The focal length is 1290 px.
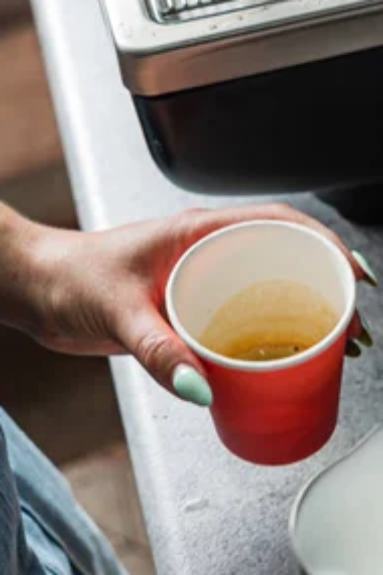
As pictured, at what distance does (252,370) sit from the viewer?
2.19 ft

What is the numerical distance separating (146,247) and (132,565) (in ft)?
3.47

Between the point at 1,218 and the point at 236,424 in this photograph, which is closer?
the point at 236,424

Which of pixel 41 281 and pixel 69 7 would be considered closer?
pixel 41 281

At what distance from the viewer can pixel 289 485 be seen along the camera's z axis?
0.79 meters

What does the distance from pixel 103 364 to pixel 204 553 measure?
1.28 meters

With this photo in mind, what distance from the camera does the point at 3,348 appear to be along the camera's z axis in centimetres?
208

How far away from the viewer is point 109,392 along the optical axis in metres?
2.00

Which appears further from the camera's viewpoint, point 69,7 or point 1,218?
point 69,7

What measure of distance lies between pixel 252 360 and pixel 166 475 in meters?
0.10

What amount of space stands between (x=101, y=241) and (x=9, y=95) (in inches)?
63.9

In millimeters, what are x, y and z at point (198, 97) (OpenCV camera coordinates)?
(5, -118, 815)

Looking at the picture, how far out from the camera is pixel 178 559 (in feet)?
2.53

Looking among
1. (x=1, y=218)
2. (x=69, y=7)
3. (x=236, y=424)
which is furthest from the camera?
(x=69, y=7)

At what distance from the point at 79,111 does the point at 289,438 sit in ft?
1.47

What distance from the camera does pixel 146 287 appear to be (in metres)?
0.79

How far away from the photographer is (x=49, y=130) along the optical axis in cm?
231

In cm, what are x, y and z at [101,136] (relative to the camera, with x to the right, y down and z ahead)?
(-7, -12, 106)

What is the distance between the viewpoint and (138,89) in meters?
0.81

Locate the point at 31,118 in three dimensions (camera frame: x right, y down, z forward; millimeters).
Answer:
(-285, -301, 2346)

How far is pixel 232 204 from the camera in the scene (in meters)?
0.99

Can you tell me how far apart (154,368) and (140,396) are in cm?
15

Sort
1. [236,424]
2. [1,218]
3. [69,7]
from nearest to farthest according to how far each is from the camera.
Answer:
1. [236,424]
2. [1,218]
3. [69,7]
